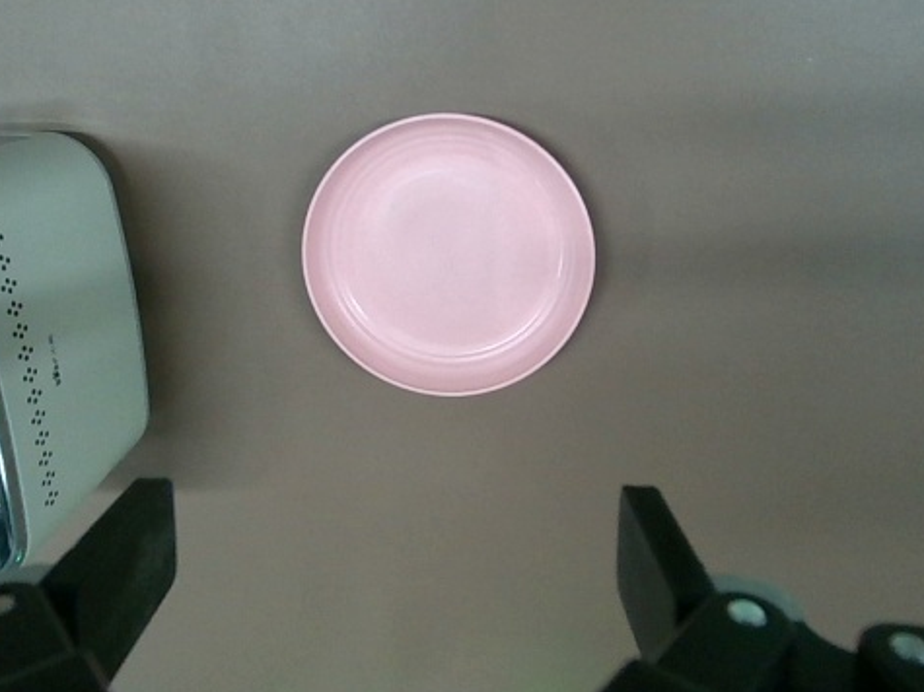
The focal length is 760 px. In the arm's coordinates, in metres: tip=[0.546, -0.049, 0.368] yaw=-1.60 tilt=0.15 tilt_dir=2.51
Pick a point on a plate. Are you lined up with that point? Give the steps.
Plate: at (450, 242)
Going straight down, the gripper lands at: (476, 219)
Error right in the picture ≈ -0.019 m
Error up in the picture ≈ -0.017 m
Picture right, in the arm's axes = (cos(yaw), sin(yaw)) = (cos(-1.60), sin(-1.60)) = (-0.029, -1.000)
Picture up, in the arm's axes = (-sin(yaw), cos(yaw)) = (1.000, -0.029)
Move = error right * picture right + error up * picture up = -0.019 * (-0.029, -1.000) + (-0.017) * (1.000, -0.029) = (-0.016, 0.019) m
Goal = tip + move = (0.546, -0.049) + (-0.016, 0.019) = (0.530, -0.030) m
Distance to move = sqrt((-0.016)^2 + 0.019^2) = 0.025 m
Lined up (within 0.02 m)? 0.025 >= 0.02, so no
